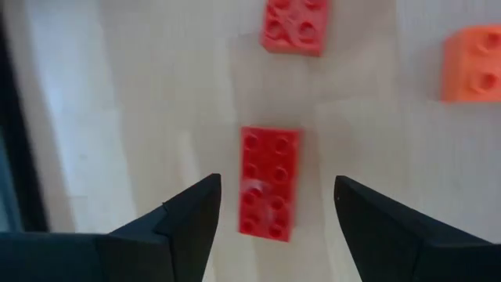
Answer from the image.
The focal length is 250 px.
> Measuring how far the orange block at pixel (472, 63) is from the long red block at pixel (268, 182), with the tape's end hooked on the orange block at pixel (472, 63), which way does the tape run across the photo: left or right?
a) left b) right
a) left
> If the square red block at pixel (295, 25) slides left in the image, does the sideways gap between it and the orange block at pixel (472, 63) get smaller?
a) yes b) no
b) no
